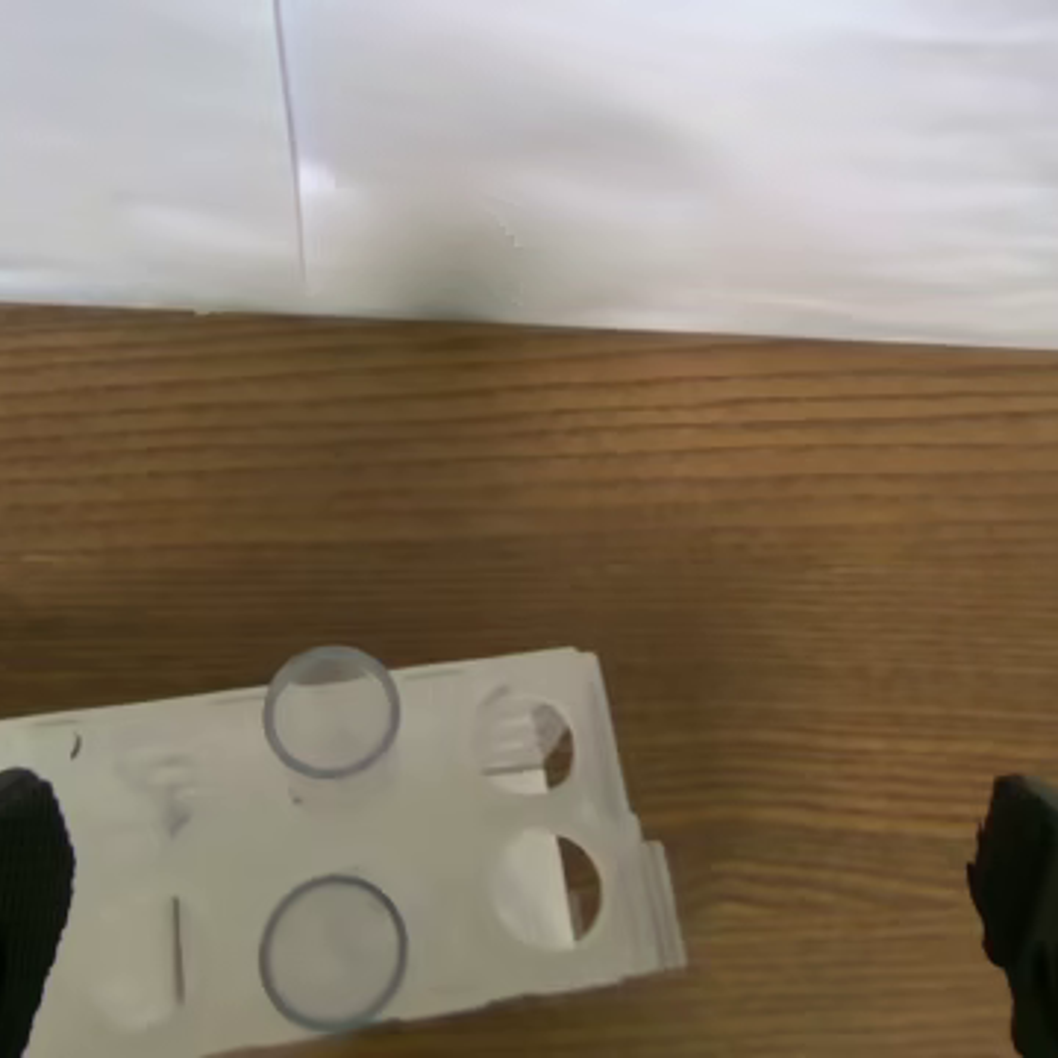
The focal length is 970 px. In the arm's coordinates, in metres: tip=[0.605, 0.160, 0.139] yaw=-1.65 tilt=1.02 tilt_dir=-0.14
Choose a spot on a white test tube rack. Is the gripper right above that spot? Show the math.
White test tube rack: at (436, 839)
Where the gripper would land: (481, 918)
Error right in the picture: about -0.008 m
Error up in the picture: about 0.011 m
Picture right, in the arm's axes = (cos(yaw), sin(yaw)) = (cos(-1.65), sin(-1.65)) = (-0.079, -0.997)
Picture up, in the arm's axes = (-sin(yaw), cos(yaw)) = (0.997, -0.079)
Move = error right * picture right + error up * picture up = -0.008 * (-0.079, -0.997) + 0.011 * (0.997, -0.079) = (0.012, 0.007) m
New position = tip + move = (0.605, 0.160) + (0.012, 0.007) = (0.617, 0.167) m
Length of the move = sqrt(0.012^2 + 0.007^2) = 0.014 m
Lined up (within 0.02 m)? 0.014 < 0.02, so yes
